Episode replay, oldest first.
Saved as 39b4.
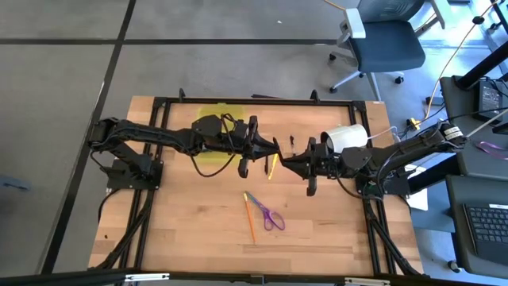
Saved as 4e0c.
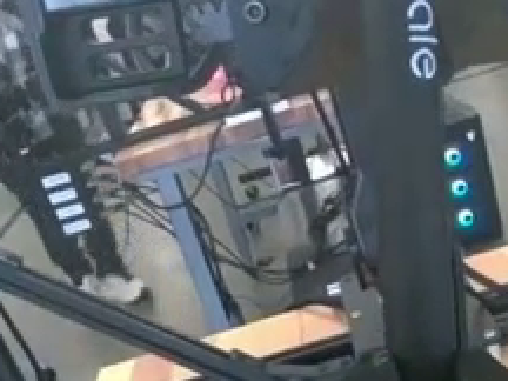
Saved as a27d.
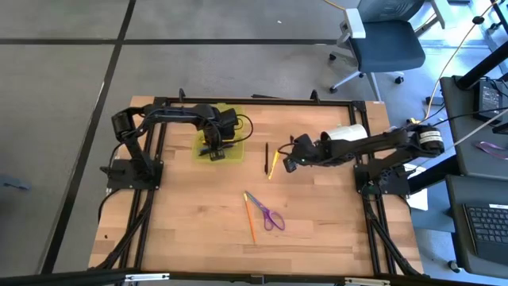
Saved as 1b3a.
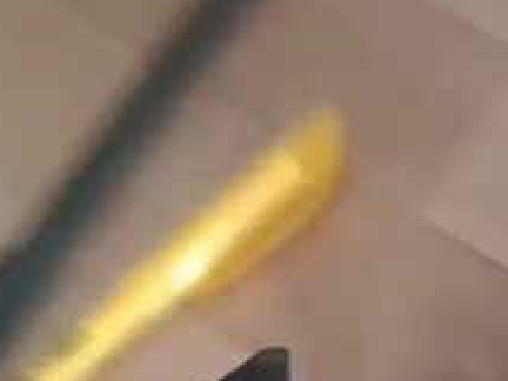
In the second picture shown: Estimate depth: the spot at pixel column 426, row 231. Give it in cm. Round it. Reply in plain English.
In camera coordinates, the spot at pixel column 426, row 231 has a depth of 10 cm.
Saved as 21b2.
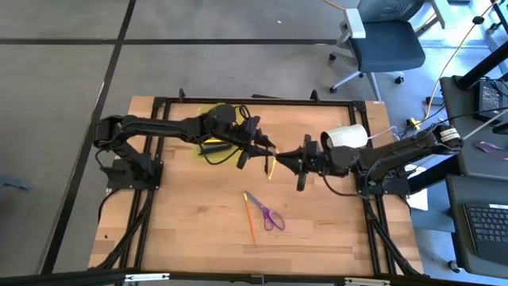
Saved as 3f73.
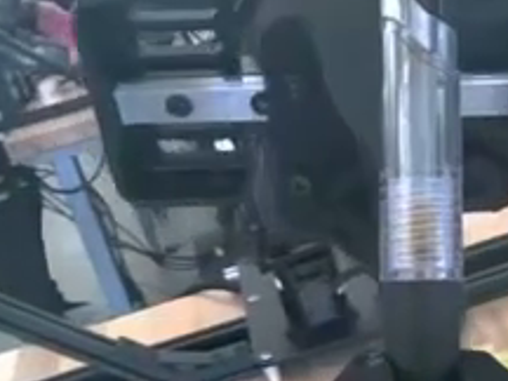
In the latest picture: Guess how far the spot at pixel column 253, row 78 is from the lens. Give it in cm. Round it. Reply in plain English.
The image puts the spot at pixel column 253, row 78 at a depth of 19 cm.
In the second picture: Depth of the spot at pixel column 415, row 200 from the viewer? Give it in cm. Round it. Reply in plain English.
The depth of the spot at pixel column 415, row 200 is 10 cm.
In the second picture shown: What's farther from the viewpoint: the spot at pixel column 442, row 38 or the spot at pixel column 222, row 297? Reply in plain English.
Comparing the spot at pixel column 442, row 38 with the spot at pixel column 222, row 297, the object at greater depth is the spot at pixel column 222, row 297.
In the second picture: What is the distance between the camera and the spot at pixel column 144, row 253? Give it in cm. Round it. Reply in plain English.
The range from the camera to the spot at pixel column 144, row 253 is 222 cm.
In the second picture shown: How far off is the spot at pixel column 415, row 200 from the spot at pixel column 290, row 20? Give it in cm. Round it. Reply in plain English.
A straight line from the spot at pixel column 290, row 20 to the spot at pixel column 415, row 200 would be 3 cm long.
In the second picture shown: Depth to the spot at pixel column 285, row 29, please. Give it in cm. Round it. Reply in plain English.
The spot at pixel column 285, row 29 lies at roughly 11 cm from the camera.
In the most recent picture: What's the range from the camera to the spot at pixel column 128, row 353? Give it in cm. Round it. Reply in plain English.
From the lens, the spot at pixel column 128, row 353 is about 63 cm away.
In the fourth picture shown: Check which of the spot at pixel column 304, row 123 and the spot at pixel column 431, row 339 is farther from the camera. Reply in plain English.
Comparing the spot at pixel column 304, row 123 with the spot at pixel column 431, row 339, the object at greater depth is the spot at pixel column 304, row 123.
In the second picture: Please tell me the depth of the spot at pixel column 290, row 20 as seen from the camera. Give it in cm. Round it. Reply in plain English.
The depth at the spot at pixel column 290, row 20 is 11 cm.
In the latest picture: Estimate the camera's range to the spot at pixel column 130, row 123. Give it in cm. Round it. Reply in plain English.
The z-distance from the camera to the spot at pixel column 130, row 123 is 20 cm.
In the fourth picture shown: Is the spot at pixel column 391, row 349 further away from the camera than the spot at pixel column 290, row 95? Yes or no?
no
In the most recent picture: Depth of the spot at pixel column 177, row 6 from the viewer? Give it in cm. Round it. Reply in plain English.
In camera coordinates, the spot at pixel column 177, row 6 has a depth of 19 cm.
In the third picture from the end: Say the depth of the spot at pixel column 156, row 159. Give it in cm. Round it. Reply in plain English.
The spot at pixel column 156, row 159 has a depth from the camera of 20 cm.
